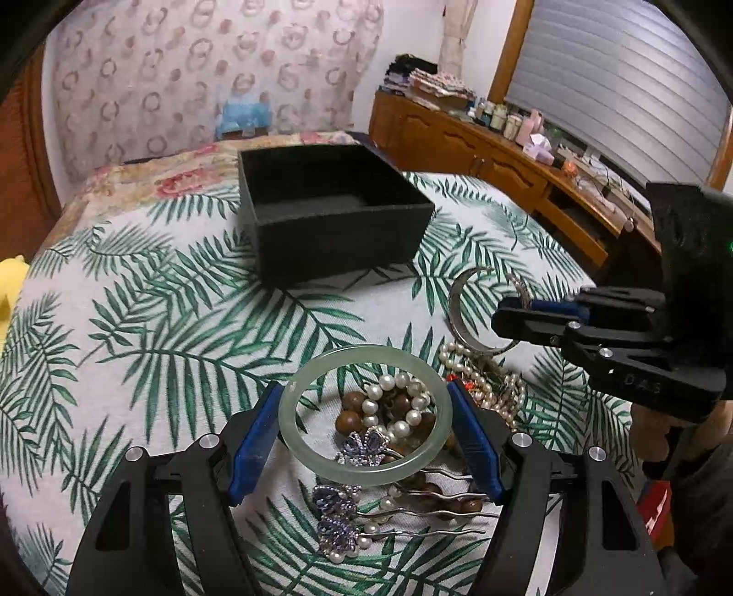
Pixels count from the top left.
Along the viewing direction, how far away is pixel (x=339, y=519)? Use metres. Digits only.
0.100
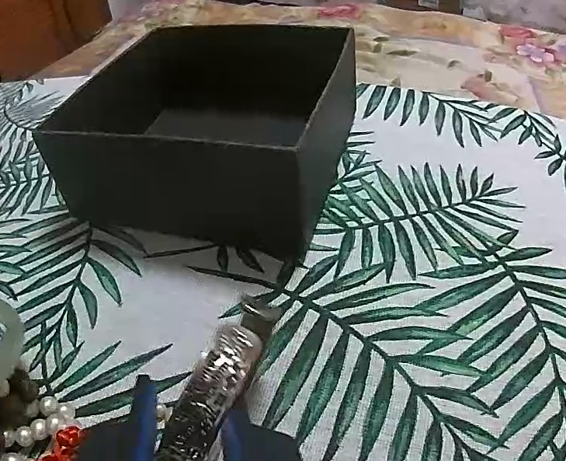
Along the viewing direction, how far away is pixel (x=418, y=365)? Use metres. Digits only.
0.165
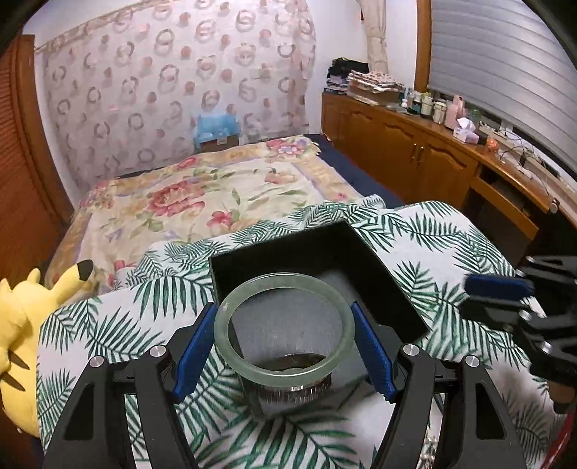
Along the viewing direction, how far away is pixel (x=151, y=246)? Use metres. Digits only.
0.554
